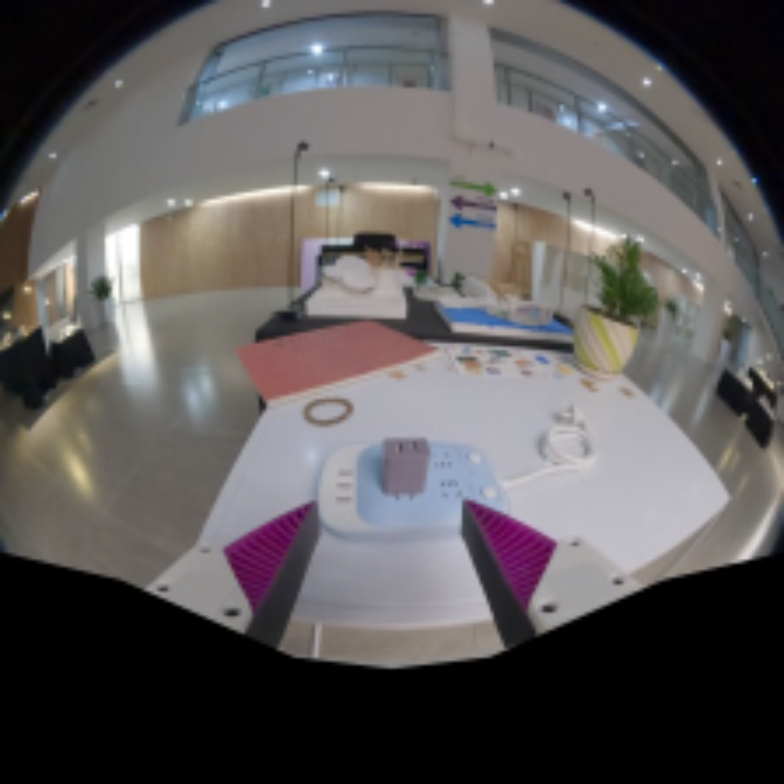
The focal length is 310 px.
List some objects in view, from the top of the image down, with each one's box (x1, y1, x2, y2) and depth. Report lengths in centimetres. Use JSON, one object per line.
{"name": "black chair", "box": [354, 231, 399, 252], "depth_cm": 364.5}
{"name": "green potted plant", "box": [574, 238, 658, 378], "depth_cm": 55.6}
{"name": "blue book", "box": [438, 304, 574, 343], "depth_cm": 92.0}
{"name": "striped plant pot", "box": [574, 308, 640, 378], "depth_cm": 56.7}
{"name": "red folder", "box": [238, 322, 438, 406], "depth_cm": 54.3}
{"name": "blue white power strip", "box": [318, 441, 508, 539], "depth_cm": 26.9}

